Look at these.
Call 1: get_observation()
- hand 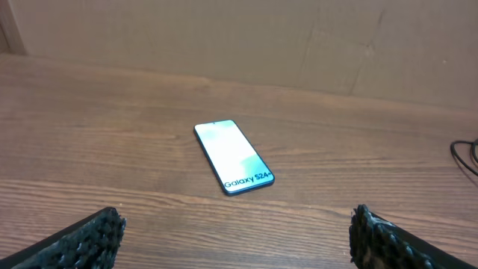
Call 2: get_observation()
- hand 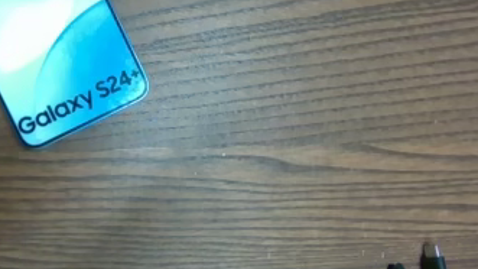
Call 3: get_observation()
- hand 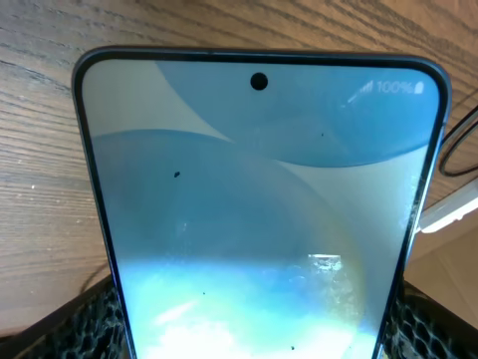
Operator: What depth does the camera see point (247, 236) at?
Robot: Approx. 78 millimeters
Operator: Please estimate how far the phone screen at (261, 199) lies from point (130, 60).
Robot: Approx. 39 millimeters
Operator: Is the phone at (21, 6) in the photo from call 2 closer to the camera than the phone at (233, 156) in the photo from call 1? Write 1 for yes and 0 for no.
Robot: 1
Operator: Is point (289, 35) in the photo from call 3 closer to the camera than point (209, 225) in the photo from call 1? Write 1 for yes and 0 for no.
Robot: 1
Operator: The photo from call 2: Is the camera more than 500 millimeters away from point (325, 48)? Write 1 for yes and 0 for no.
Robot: 0
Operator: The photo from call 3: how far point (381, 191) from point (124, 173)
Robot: Approx. 57 millimeters
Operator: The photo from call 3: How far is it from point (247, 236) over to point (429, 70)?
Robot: Approx. 52 millimeters
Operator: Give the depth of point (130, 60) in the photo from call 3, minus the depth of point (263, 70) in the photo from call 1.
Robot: -539 millimeters
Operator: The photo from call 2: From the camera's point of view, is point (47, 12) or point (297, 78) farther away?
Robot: Point (297, 78)
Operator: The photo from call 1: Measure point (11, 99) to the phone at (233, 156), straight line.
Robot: Approx. 415 millimeters
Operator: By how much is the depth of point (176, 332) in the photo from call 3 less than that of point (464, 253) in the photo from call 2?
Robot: 228 millimeters
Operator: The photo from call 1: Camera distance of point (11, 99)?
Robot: Approx. 430 millimeters
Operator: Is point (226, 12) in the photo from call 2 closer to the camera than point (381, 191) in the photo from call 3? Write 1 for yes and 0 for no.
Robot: 0
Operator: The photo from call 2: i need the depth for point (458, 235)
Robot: Approx. 319 millimeters
